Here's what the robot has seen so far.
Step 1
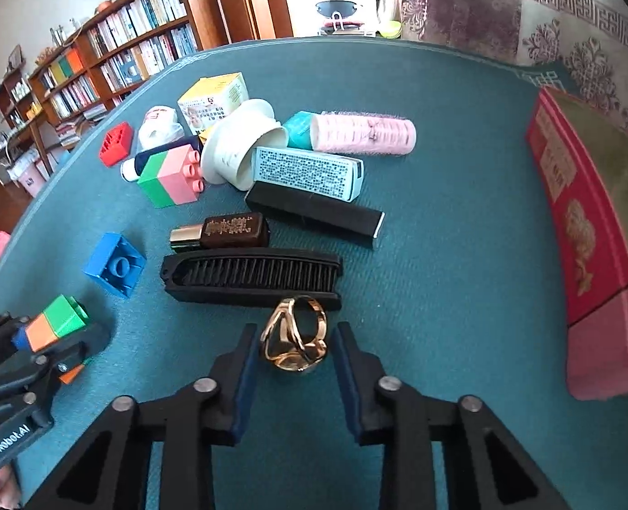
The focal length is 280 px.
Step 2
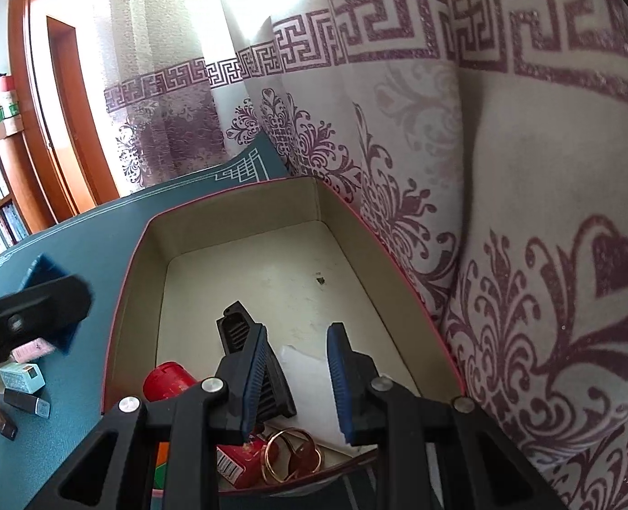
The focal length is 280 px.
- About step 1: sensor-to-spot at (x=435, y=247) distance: 15 cm
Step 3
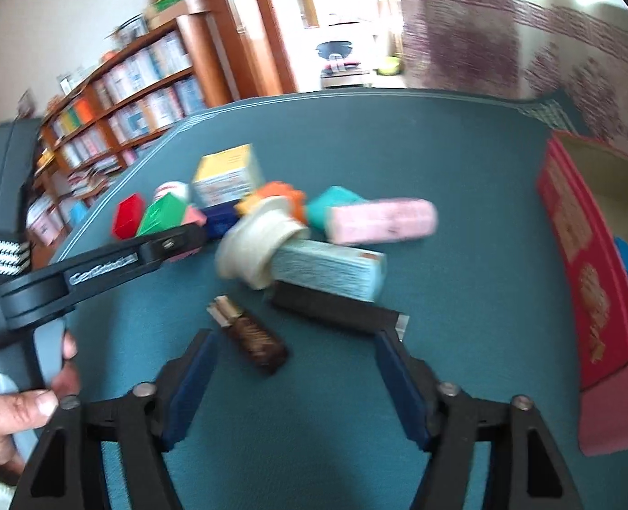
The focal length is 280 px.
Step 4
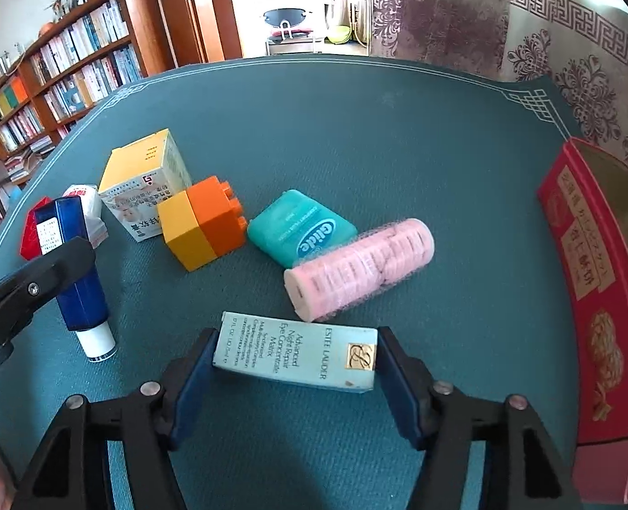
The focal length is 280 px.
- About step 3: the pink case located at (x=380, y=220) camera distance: 16 cm
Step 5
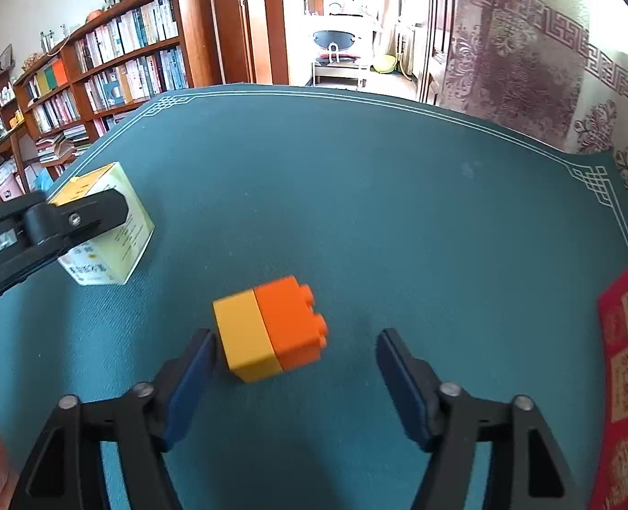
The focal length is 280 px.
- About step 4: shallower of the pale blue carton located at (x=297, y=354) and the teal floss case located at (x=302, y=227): the pale blue carton
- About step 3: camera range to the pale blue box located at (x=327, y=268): 16 cm
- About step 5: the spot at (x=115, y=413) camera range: 5 cm
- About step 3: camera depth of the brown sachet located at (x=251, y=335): 15 cm
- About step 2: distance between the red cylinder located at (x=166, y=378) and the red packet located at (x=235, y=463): 7 cm
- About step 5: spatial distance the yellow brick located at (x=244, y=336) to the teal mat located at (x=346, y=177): 15 cm
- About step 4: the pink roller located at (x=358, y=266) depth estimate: 11 cm
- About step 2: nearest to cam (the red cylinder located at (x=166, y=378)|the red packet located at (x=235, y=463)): the red packet
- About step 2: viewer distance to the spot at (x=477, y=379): 9 cm
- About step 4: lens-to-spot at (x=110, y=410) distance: 6 cm
